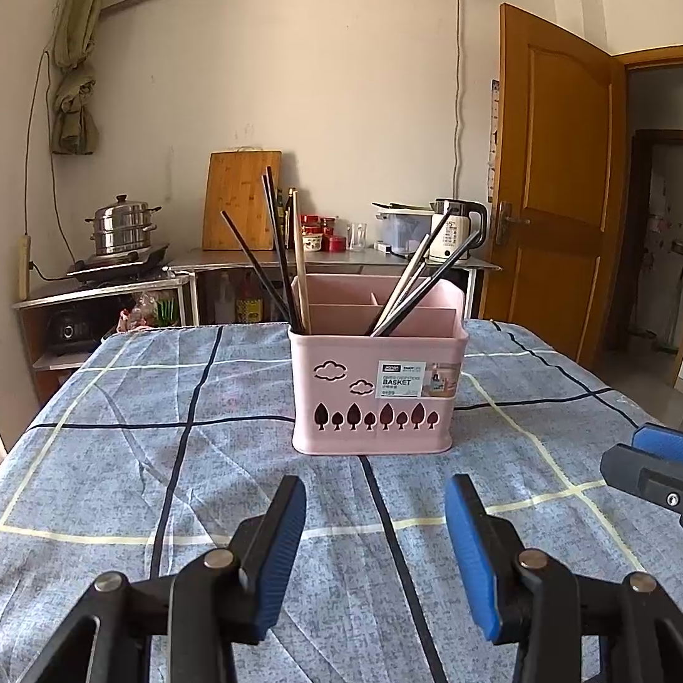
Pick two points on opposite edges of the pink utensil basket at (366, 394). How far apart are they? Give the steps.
Actual size ≈ 17.1 cm
Edge pixels: (378, 276), (378, 454)
Size in the image = 454 − 276 = 178 px
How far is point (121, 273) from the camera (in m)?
1.06
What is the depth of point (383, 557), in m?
0.24
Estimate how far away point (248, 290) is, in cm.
150.0
